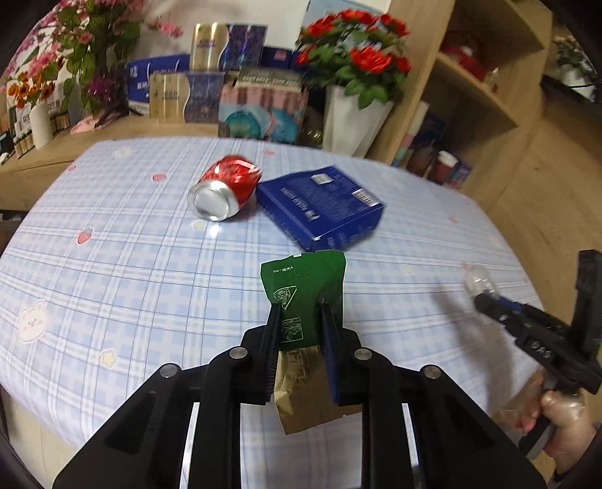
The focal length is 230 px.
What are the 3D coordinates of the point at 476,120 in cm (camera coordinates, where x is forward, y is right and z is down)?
(58.5, 67.9, -49.6)

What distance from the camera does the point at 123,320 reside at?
168mm

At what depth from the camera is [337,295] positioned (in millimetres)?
135

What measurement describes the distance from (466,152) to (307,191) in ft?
2.614

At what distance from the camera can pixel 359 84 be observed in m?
0.373

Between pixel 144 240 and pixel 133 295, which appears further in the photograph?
pixel 144 240

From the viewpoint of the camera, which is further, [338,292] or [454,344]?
[454,344]

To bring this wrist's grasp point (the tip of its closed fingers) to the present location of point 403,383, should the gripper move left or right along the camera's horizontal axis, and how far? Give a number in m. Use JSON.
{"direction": "right", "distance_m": 0.035}

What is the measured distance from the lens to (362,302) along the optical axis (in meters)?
0.250

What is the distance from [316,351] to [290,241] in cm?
18.9

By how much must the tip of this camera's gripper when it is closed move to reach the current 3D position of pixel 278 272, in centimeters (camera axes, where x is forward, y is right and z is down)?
(0.1, -1.2, -2.2)

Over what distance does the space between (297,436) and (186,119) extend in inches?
30.24

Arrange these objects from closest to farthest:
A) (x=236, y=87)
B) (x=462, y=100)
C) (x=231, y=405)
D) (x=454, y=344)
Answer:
(x=231, y=405), (x=454, y=344), (x=236, y=87), (x=462, y=100)

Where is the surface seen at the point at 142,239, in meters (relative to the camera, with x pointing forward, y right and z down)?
(0.236, -0.192, -0.013)

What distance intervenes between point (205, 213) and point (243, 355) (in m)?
0.232

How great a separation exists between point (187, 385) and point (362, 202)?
12.10 inches

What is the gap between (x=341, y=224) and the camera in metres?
0.268

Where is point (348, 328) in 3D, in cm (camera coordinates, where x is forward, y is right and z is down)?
(22.5, 5.1, 8.0)

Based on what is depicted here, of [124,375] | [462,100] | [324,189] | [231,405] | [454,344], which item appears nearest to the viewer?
[231,405]

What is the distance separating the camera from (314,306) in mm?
124

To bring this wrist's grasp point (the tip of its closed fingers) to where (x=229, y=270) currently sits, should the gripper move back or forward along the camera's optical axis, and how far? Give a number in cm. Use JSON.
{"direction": "forward", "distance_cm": 10.9}

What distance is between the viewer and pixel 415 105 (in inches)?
16.67

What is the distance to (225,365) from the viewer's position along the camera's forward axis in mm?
66

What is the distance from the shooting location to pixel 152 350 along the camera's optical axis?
6.33 inches

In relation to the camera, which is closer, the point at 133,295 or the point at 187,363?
the point at 187,363

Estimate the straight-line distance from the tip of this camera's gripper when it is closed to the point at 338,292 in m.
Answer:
0.026
